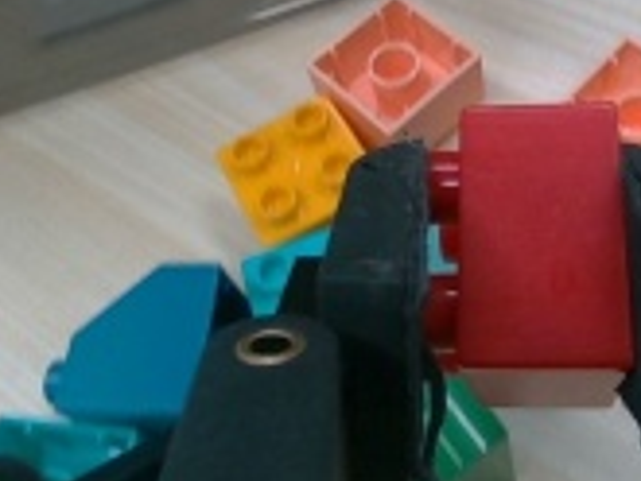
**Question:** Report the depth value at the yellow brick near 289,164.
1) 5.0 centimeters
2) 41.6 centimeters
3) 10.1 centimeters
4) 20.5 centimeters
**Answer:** 4)

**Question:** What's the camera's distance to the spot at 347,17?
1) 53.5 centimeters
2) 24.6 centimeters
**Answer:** 2)

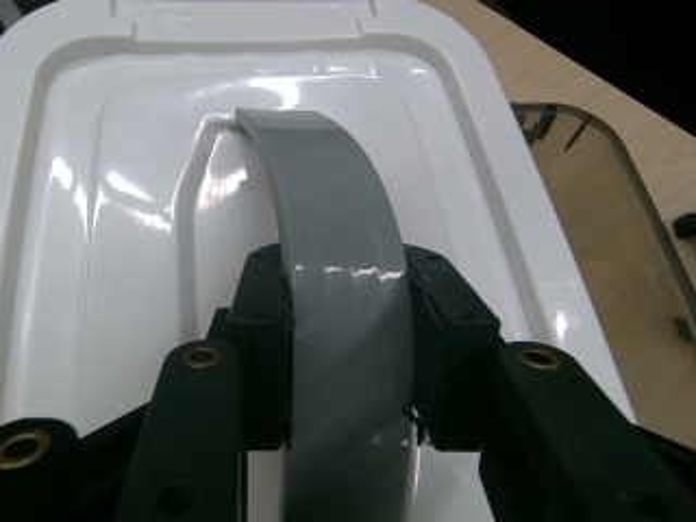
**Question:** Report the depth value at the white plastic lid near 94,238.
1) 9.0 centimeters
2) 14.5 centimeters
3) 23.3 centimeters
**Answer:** 2)

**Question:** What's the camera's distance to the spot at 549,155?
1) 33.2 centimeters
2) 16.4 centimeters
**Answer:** 1)

